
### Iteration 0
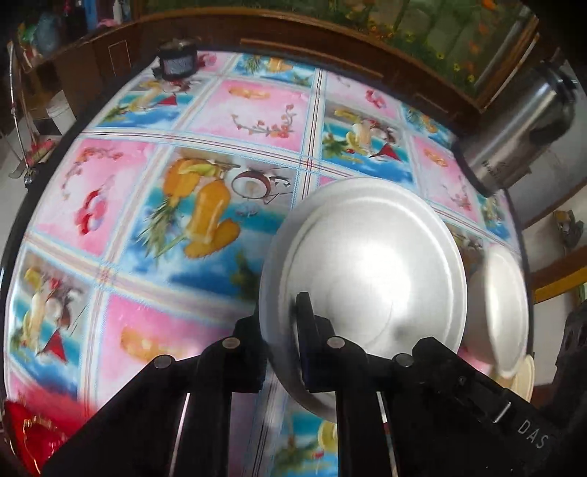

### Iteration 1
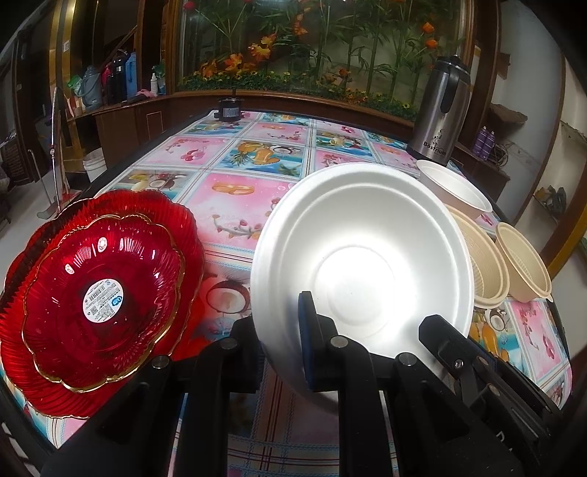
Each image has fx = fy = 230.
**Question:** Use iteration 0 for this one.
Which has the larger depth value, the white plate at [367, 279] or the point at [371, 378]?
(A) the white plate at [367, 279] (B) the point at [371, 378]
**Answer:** A

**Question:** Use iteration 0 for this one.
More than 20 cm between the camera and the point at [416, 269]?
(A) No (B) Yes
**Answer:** A

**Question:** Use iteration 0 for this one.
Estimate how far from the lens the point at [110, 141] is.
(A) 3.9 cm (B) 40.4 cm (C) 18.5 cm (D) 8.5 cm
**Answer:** C

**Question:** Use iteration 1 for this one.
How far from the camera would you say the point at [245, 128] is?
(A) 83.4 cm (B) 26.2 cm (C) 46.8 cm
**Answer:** C

